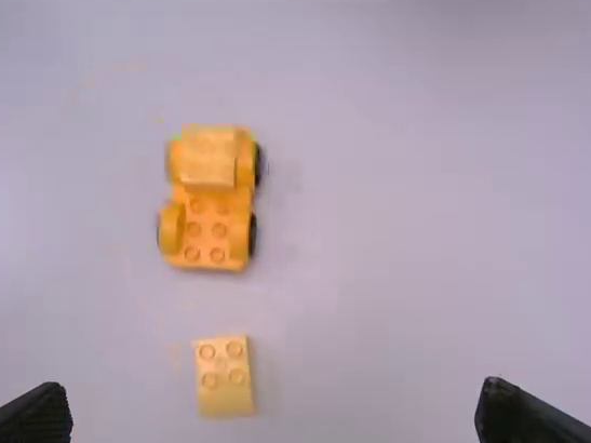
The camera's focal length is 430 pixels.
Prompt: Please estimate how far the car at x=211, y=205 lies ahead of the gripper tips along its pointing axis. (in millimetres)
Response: approx. 187 millimetres

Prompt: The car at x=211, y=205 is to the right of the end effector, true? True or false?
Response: false

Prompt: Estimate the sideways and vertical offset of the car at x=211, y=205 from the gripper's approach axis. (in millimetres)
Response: left: 39 millimetres, down: 21 millimetres

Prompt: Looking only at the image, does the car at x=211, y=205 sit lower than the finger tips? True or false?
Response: false

